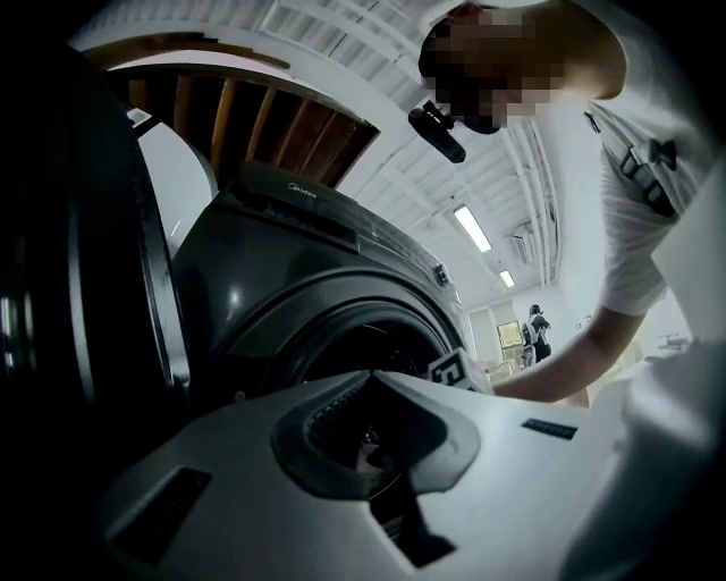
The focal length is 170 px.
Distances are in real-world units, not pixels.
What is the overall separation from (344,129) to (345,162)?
42.1 cm

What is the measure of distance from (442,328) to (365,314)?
0.203 metres

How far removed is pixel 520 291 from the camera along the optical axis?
13.913 ft

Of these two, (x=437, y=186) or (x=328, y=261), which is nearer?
(x=328, y=261)

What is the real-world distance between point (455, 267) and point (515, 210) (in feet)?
5.354

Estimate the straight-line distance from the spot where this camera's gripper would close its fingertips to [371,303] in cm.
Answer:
13.2

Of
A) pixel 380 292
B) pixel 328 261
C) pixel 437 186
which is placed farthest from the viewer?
pixel 437 186

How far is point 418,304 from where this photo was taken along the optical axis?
0.999 feet

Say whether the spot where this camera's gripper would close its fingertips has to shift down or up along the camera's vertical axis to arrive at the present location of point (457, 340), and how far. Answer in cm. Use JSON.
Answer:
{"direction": "down", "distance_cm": 6.6}

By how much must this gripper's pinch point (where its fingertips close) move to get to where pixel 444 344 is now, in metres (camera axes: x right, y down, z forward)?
(0.151, 0.062, 0.213)

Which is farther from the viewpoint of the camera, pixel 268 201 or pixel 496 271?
pixel 496 271

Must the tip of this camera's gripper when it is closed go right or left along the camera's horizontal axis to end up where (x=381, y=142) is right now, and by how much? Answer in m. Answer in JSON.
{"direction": "right", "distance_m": 0.134}

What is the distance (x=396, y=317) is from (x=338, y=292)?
10.4 centimetres

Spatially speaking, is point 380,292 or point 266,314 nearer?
point 266,314

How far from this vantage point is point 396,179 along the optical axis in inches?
67.14

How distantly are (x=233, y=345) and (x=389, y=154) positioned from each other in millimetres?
1882

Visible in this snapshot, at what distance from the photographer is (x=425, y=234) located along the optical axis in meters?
2.604

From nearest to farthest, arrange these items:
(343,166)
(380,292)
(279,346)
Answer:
(279,346) < (380,292) < (343,166)

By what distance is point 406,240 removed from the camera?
14.50 inches

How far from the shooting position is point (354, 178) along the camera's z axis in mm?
1632

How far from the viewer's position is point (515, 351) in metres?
3.995

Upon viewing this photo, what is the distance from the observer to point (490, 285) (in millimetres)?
4040

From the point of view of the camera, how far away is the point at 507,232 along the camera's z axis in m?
2.427

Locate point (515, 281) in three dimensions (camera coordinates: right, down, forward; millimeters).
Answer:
(4165, -169, 3878)

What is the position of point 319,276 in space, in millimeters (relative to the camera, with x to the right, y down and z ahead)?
(-55, -14, 197)

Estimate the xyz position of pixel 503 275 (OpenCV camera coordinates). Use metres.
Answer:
(3.293, -0.310, 3.468)

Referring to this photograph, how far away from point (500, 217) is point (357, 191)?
227.2 centimetres
